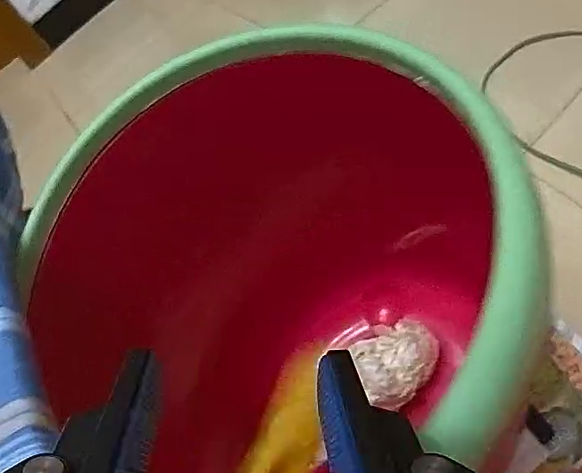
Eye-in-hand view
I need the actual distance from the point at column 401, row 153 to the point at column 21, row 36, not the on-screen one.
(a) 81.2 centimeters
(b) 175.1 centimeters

b

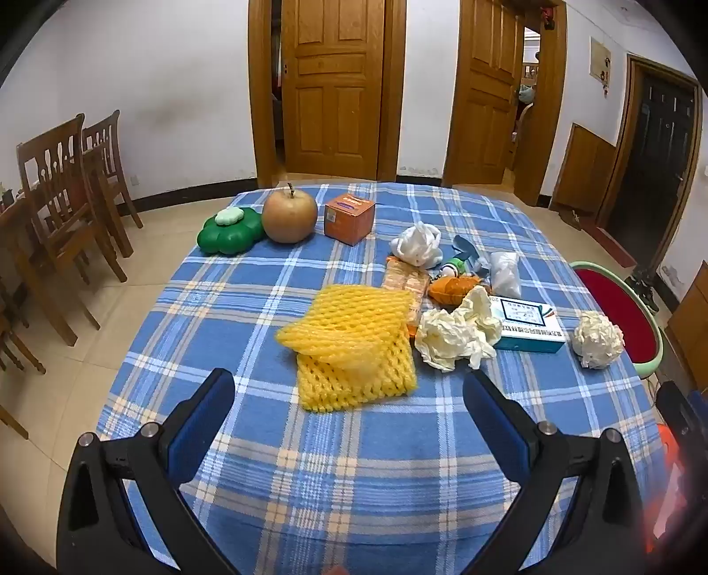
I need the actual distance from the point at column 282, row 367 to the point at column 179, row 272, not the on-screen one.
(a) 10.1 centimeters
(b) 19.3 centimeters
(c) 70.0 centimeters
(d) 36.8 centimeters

b

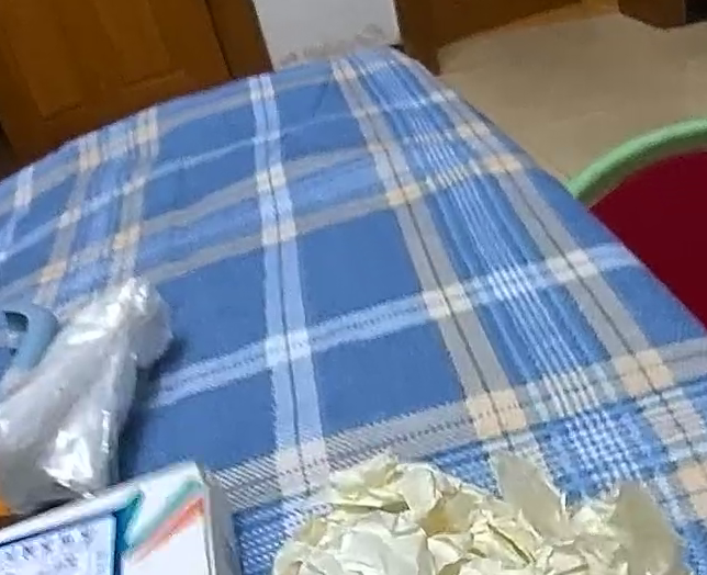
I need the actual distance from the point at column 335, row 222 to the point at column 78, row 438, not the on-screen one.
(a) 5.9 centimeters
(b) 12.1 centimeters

b

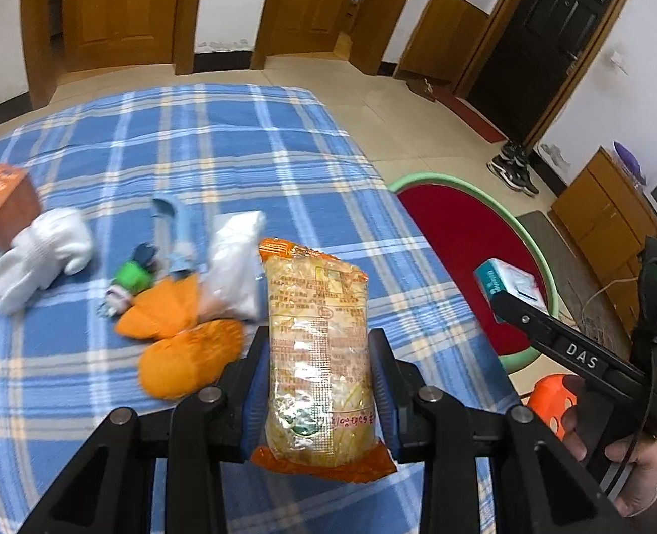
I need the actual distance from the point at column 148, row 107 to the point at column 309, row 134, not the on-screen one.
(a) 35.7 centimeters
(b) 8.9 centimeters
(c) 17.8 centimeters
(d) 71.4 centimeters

c

